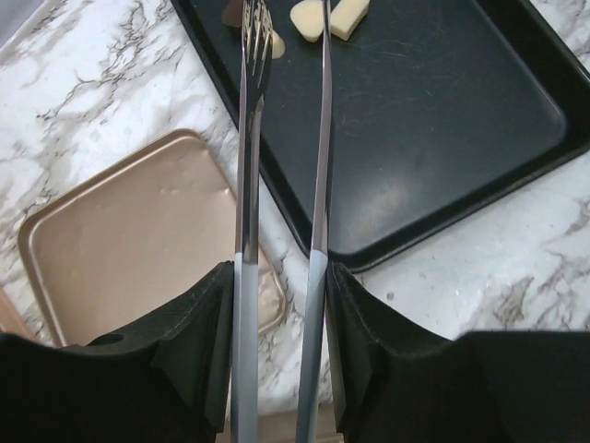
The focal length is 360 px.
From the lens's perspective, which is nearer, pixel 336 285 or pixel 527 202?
pixel 336 285

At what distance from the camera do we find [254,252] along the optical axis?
135 mm

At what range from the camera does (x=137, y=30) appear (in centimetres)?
34.5

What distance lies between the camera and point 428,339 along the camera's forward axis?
0.234 feet

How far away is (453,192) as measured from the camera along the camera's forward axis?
0.899 feet

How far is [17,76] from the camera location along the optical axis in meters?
0.355

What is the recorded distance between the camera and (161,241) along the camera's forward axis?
0.299m

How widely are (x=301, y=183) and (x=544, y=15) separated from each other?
0.791 ft

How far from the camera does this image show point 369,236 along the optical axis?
0.908ft

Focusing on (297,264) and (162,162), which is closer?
(297,264)

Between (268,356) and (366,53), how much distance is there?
262 millimetres

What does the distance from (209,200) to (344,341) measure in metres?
0.226

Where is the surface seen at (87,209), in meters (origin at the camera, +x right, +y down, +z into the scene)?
(-0.185, -0.015, 0.315)

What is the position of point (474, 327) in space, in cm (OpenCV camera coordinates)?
(12.7, 7.3, 25.9)

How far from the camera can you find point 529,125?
276 millimetres

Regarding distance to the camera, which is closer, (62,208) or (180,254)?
(180,254)

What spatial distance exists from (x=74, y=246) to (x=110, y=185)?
0.061m
